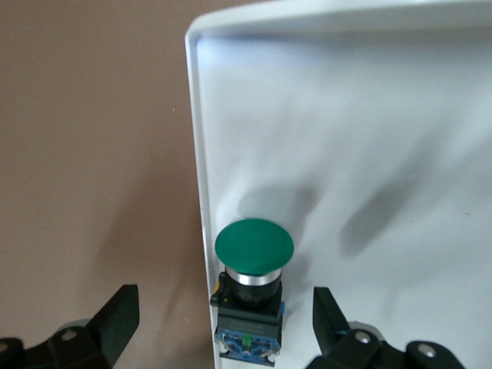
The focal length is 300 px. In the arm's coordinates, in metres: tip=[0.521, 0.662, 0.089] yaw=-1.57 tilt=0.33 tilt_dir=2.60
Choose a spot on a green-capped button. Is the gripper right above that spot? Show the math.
Green-capped button: pixel (254, 246)
Where the gripper would land: (235, 270)
Offset right in the picture ≈ 0.009 m
Offset up in the picture ≈ 0.008 m
Picture right, in the arm's axes = (cos(yaw), sin(yaw)) = (cos(-1.57), sin(-1.57)) = (0.001, -1.000)
Picture up, in the arm's axes = (-sin(yaw), cos(yaw)) = (1.000, 0.001)
Move = offset right · picture right + offset up · picture up = 0.009 · (0.001, -1.000) + 0.008 · (1.000, 0.001) = (0.008, -0.009) m
Target = tip + move = (0.521, 0.662) + (0.008, -0.009) = (0.529, 0.653) m
Length of the move = √(0.008² + (-0.009)²) = 0.012 m
Lined up (within 0.02 m)? 0.012 < 0.02, so yes
